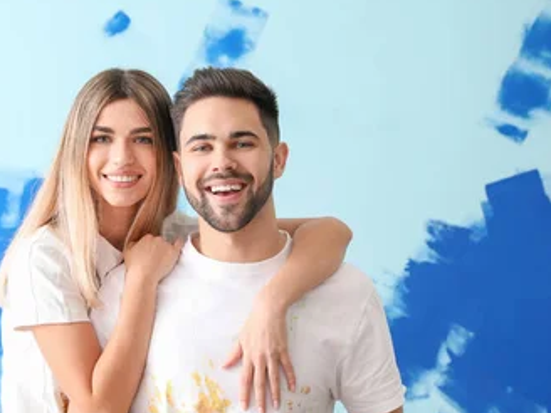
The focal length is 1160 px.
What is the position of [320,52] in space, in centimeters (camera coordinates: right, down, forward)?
(13, -44, 332)

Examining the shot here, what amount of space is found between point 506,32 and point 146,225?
1547 millimetres

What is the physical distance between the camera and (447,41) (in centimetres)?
323

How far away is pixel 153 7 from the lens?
11.4 feet

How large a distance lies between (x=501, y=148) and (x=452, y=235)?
0.27 metres

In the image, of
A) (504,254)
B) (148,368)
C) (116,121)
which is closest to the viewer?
(148,368)

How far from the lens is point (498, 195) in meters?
3.17

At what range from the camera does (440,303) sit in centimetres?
319

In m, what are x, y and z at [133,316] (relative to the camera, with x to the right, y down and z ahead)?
(-0.20, 0.15, 1.61)

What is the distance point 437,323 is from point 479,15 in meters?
0.85

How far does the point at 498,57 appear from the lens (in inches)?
126

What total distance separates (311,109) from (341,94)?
97 mm

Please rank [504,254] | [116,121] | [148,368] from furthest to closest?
1. [504,254]
2. [116,121]
3. [148,368]

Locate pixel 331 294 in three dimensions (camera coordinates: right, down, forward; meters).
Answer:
(0.08, 0.13, 1.67)

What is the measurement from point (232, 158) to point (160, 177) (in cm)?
40

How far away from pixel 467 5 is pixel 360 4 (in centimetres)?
30

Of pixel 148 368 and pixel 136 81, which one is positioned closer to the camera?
pixel 148 368

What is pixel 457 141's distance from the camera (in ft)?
10.5

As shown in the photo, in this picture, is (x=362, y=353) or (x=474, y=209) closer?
(x=362, y=353)

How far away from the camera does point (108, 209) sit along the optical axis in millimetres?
2038

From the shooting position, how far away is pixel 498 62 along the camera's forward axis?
3.20m

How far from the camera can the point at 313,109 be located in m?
3.31
